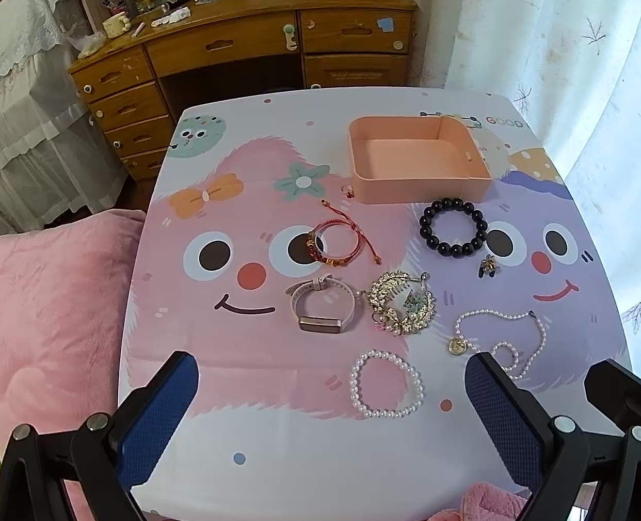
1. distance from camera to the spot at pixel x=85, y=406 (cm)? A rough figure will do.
Depth: 41 cm.
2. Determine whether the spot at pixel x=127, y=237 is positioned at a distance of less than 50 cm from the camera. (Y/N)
N
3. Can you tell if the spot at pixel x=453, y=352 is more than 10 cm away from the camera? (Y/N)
Y
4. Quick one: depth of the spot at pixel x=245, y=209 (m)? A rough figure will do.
Its depth is about 0.40 m.
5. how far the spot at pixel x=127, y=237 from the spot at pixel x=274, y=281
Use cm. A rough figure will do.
Somewhere around 45 cm.
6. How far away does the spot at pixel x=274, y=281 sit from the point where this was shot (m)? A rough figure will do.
Estimated at 0.35 m.
